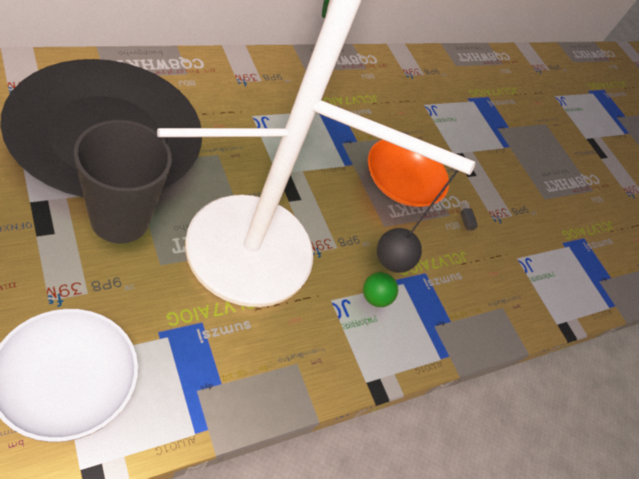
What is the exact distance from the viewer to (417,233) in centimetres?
82.2

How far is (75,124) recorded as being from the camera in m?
0.745

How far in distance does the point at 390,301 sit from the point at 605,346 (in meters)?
1.418

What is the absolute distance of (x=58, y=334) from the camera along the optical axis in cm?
58.6

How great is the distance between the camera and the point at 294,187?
80.1cm

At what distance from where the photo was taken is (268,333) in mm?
670

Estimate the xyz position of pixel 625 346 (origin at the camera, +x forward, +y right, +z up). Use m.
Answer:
(1.876, 0.960, -0.337)

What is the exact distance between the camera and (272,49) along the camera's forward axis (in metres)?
0.949

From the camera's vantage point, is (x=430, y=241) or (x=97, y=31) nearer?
(x=430, y=241)

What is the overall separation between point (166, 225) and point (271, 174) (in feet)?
0.581

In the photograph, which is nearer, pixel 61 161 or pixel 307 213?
pixel 61 161

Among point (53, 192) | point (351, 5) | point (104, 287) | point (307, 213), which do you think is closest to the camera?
point (351, 5)

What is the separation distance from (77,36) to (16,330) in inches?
21.21

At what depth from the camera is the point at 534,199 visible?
0.937 meters

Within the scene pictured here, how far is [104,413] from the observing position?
1.832 ft

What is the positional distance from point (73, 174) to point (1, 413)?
29.3 cm

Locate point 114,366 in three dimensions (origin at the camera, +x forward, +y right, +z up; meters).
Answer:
(0.588, -0.201, -0.125)
